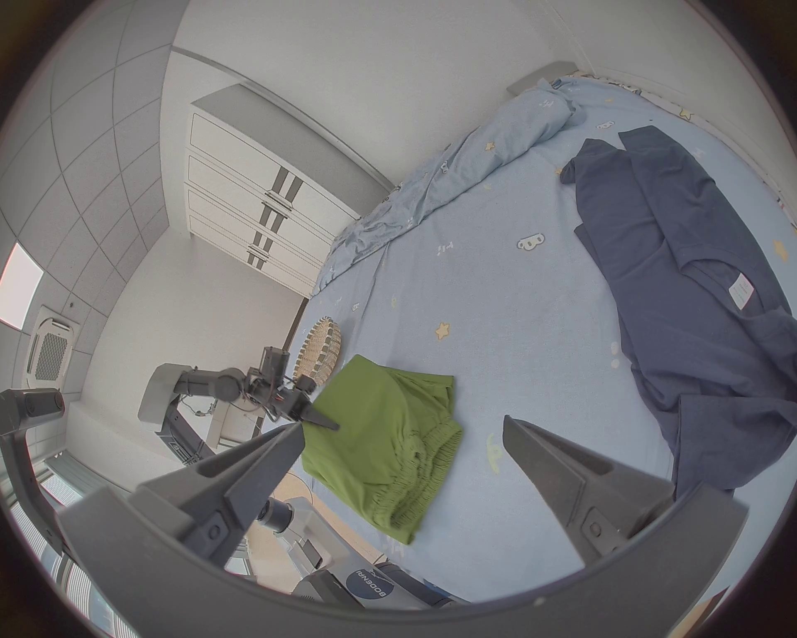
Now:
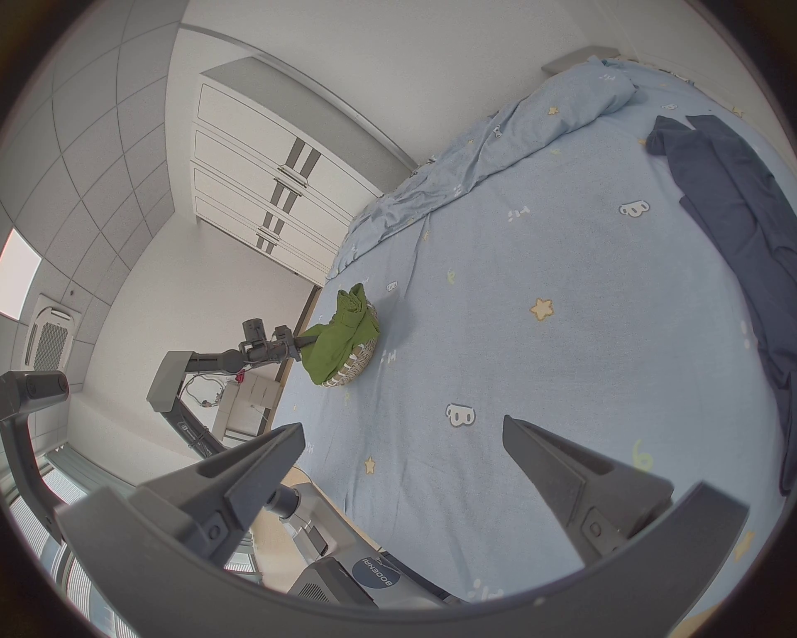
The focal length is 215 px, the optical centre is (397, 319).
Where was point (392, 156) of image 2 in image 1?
[370, 179]
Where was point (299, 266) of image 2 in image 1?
[288, 280]
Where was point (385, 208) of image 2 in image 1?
[357, 234]
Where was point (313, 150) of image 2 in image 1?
[295, 178]
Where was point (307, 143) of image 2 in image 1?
[290, 171]
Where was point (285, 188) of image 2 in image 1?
[272, 211]
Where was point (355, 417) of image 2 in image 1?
hidden
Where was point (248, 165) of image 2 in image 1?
[237, 189]
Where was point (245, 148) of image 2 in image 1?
[235, 174]
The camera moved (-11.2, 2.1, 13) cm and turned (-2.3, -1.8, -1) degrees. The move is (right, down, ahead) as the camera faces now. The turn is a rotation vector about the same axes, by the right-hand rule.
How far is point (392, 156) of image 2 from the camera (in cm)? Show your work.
Match in image 1: (370, 179)
Lens distortion: too large to triangulate
Depth ≈ 141.4 cm
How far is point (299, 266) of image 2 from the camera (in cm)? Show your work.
Match in image 1: (288, 280)
Lens distortion: small
Without the rotation = (288, 280) rotated by (2.3, 1.8, 1) degrees = (296, 270)
Parallax in y = 270 - 266 = 4 px, too small to triangulate
Depth ≈ 227.5 cm
